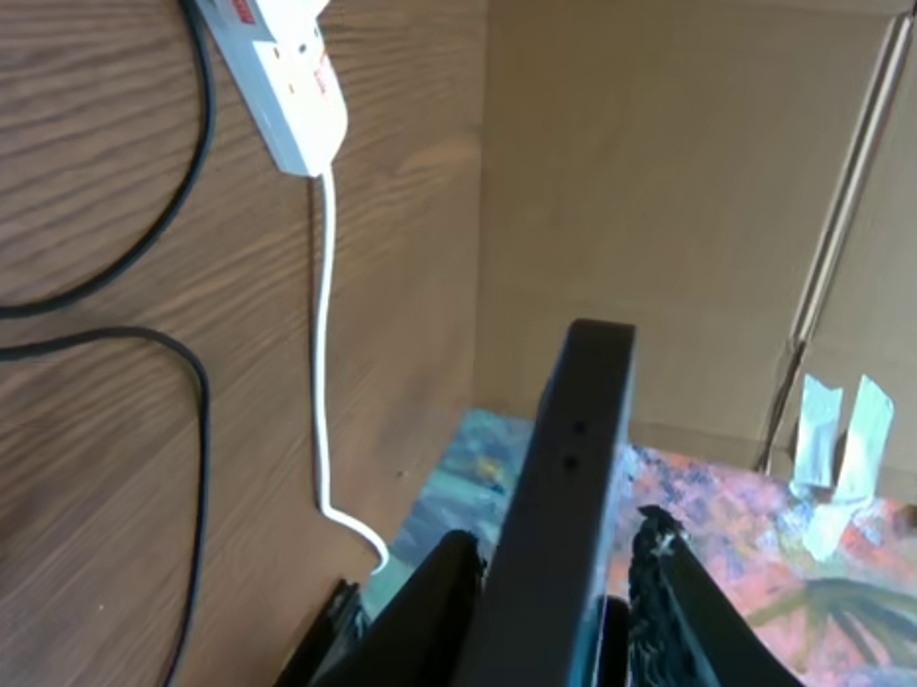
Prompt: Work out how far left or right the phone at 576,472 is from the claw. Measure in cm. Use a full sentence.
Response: Compared with the fingertips, the phone at 576,472 sits off to the side by 0.6 centimeters to the right.

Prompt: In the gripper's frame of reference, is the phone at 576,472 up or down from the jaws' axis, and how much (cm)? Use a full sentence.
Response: In the gripper's own frame, the phone at 576,472's up/down displacement from the approach line is 1.8 centimeters up.

